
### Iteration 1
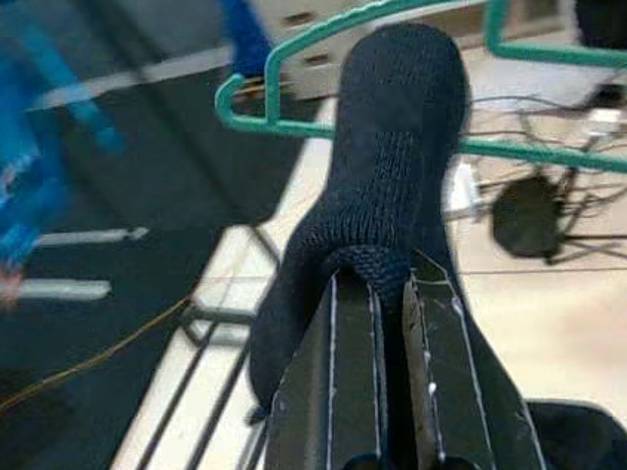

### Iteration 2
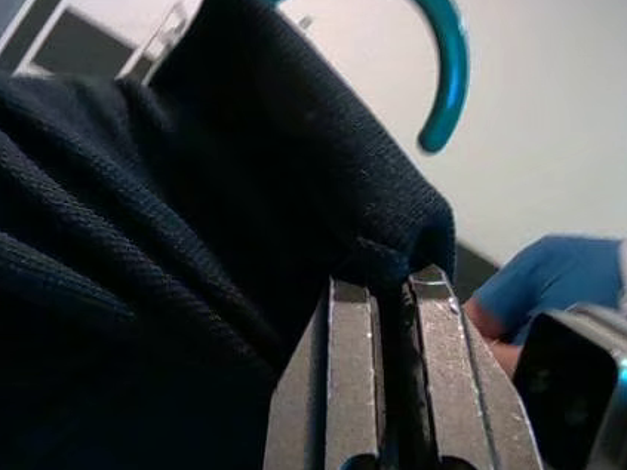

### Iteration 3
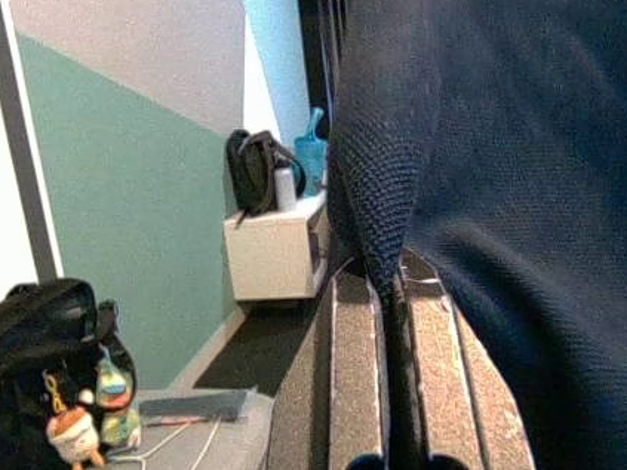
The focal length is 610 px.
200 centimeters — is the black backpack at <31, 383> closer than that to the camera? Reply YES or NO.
YES.
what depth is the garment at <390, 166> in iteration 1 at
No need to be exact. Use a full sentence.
The z-distance from the camera to the garment at <390, 166> in iteration 1 is 11 centimeters.
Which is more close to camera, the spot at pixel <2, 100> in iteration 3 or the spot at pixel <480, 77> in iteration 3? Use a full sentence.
In the depth comparison of the spot at pixel <2, 100> in iteration 3 and the spot at pixel <480, 77> in iteration 3, the closer one is the spot at pixel <480, 77> in iteration 3.
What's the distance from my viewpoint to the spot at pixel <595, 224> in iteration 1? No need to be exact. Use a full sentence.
Relative to the camera, the spot at pixel <595, 224> in iteration 1 sits at a depth of 105 centimeters.
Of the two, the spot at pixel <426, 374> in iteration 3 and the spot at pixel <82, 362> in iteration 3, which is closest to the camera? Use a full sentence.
Of the spot at pixel <426, 374> in iteration 3 and the spot at pixel <82, 362> in iteration 3, the one in front from the camera's view is the spot at pixel <426, 374> in iteration 3.
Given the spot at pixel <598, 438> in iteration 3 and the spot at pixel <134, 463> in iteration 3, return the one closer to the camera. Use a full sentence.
Of the spot at pixel <598, 438> in iteration 3 and the spot at pixel <134, 463> in iteration 3, nearest the camera position is the spot at pixel <598, 438> in iteration 3.
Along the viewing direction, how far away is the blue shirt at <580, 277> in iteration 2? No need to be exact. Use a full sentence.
The camera is separated from the blue shirt at <580, 277> in iteration 2 by 97 centimeters.
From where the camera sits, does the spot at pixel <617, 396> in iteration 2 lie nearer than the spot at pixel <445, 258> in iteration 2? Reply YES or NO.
NO.
